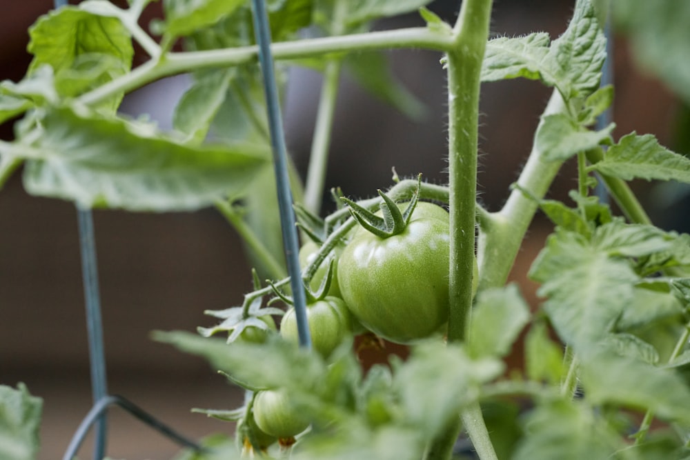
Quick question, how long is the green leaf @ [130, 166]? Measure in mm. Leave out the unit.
79
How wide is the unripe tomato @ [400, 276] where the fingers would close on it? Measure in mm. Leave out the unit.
61
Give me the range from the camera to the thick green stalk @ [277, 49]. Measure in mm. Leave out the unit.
425
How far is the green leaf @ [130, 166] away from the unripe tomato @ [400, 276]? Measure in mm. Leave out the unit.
145
